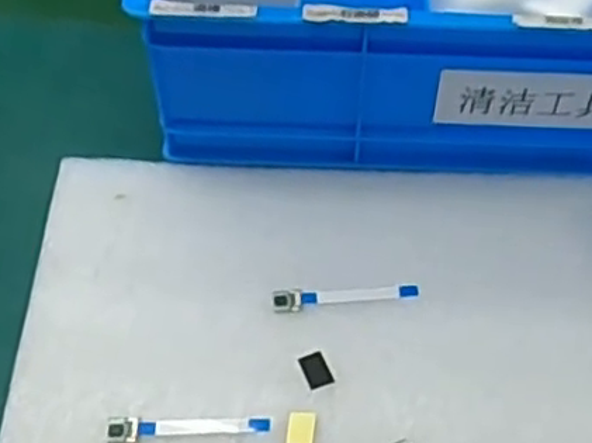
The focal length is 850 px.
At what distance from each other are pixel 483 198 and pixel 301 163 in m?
0.08

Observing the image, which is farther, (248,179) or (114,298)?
(248,179)

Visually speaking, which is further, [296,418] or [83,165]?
[83,165]

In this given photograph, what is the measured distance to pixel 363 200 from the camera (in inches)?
15.01

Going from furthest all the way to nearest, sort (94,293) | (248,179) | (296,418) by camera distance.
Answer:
(248,179), (94,293), (296,418)

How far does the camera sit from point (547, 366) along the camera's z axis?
1.086ft

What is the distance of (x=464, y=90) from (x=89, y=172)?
0.553 feet

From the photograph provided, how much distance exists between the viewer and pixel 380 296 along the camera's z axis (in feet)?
1.16

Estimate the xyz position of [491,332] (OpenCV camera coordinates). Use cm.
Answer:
(8.0, 4.5, 34.2)

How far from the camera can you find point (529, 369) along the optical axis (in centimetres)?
33.2

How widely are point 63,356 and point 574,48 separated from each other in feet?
0.77

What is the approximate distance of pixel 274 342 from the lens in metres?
0.34

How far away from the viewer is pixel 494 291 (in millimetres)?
352

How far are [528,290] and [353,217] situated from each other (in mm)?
82

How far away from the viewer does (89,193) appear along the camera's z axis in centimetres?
38.2

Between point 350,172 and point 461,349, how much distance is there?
10.0 cm

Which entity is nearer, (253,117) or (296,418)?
(296,418)

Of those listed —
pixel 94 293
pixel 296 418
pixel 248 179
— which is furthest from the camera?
pixel 248 179

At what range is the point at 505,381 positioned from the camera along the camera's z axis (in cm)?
32.9

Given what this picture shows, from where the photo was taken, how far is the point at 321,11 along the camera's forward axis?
12.83 inches

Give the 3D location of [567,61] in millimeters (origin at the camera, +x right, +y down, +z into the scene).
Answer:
(109, -64, 340)

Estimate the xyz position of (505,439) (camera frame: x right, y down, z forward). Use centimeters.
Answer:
(8.0, 8.3, 31.6)

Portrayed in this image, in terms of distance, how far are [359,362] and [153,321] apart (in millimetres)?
85
